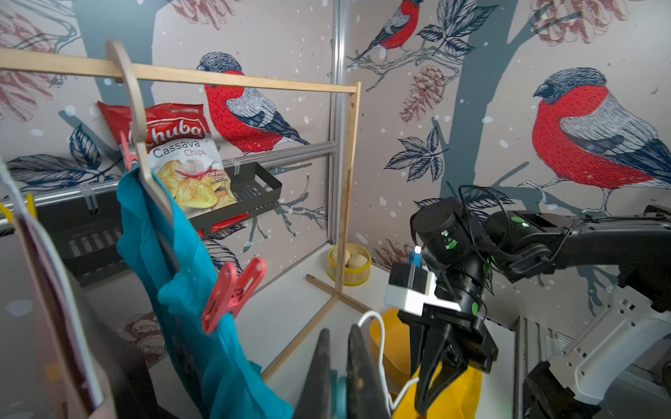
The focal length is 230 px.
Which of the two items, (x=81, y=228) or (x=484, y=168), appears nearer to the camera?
(x=81, y=228)

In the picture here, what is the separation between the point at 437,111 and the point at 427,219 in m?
0.527

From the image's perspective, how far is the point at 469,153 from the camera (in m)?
0.700

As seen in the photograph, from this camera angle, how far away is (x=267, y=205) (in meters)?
0.601

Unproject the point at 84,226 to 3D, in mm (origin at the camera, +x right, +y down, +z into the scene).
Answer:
(-431, 35, 406)

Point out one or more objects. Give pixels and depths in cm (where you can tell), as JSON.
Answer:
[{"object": "wooden rail", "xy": [72, 67], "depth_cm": 18.3}, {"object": "black basket", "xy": [267, 188]}, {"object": "wooden hanger", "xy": [134, 105]}]

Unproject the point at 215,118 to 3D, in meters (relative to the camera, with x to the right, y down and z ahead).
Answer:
(-0.302, -0.206, 0.600)

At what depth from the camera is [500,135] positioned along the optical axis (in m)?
0.644

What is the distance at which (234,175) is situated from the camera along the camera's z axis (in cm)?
60.9

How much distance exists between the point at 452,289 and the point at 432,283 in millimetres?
59

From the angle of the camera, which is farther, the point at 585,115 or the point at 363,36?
the point at 363,36

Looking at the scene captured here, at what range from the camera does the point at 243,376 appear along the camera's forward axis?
0.136m

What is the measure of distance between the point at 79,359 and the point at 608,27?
904 mm

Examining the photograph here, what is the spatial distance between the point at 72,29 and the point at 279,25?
442 millimetres

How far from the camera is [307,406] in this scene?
0.201ft

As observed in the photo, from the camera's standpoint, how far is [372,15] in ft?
2.472

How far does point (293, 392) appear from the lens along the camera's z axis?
0.527m

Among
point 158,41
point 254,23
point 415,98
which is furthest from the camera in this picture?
point 415,98
